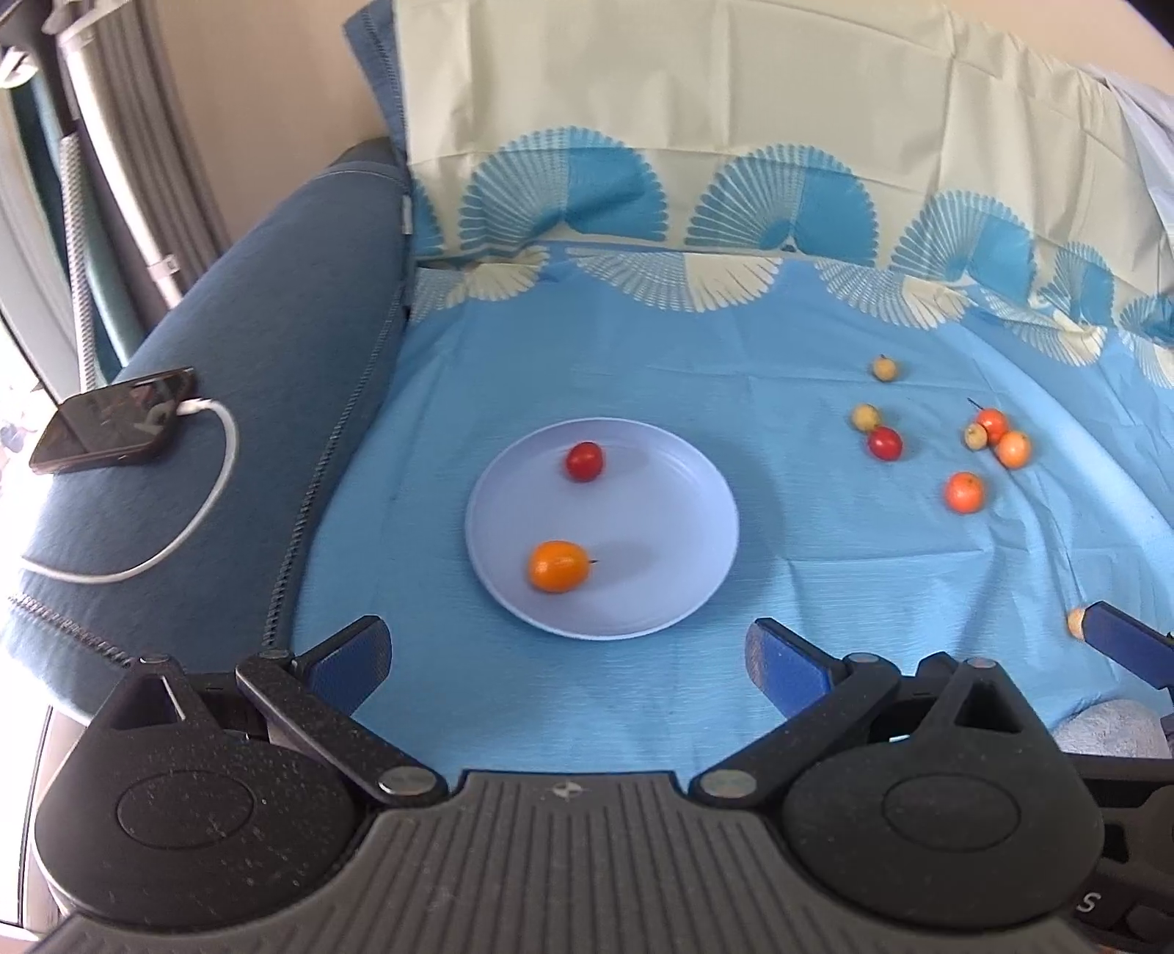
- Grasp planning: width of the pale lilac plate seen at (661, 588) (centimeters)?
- About 19.8 centimeters
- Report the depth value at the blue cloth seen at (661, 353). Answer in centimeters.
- About 54.0 centimeters
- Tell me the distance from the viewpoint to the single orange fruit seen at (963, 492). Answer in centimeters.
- About 38.7 centimeters
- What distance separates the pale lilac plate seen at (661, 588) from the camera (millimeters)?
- About 374 millimeters
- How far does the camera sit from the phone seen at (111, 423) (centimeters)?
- About 27.1 centimeters
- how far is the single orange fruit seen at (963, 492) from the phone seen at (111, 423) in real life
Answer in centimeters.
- About 66.6 centimeters
